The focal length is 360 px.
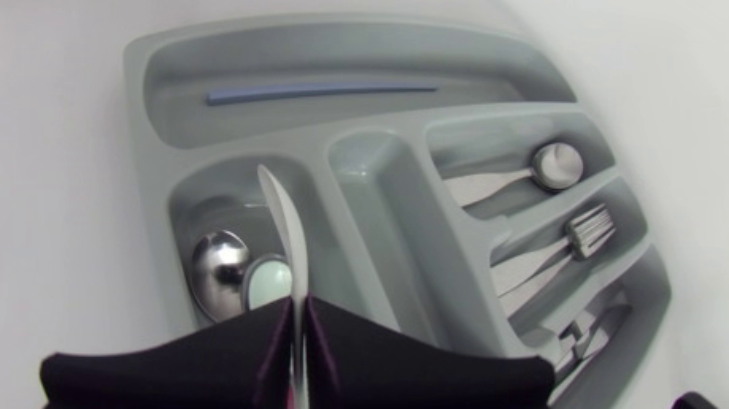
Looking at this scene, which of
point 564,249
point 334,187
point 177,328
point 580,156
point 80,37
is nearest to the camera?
point 177,328

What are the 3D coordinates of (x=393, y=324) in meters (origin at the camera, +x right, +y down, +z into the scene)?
(0.011, 0.042, 0.124)

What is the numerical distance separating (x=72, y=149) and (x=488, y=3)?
1.905ft

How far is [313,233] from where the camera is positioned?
14.0cm

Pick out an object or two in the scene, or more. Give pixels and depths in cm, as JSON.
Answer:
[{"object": "blue stick", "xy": [316, 91], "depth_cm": 21.6}, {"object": "spoon bowl", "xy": [219, 265], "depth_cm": 12.9}]

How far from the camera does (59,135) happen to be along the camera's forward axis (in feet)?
0.45

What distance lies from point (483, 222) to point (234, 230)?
112 millimetres

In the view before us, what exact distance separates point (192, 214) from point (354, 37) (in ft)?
0.48

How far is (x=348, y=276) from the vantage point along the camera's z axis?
12.8 centimetres

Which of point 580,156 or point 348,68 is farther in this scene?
point 580,156

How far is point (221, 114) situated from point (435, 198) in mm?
121

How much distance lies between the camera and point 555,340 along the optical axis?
0.15 metres

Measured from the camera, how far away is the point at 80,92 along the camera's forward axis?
0.15m

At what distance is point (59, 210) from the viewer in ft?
0.40

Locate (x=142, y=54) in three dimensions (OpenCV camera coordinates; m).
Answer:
(-0.106, -0.076, 0.141)

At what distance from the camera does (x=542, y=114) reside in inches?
9.23

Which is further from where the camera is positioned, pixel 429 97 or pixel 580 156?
pixel 580 156

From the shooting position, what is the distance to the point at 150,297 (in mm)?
127
